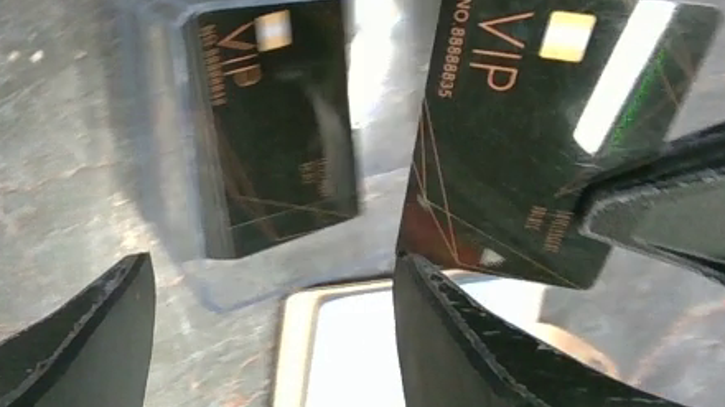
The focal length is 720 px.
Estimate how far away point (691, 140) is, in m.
0.16
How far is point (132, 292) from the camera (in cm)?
12.1
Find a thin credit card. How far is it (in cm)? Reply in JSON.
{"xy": [565, 65], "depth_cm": 15.2}
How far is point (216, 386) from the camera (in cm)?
31.0
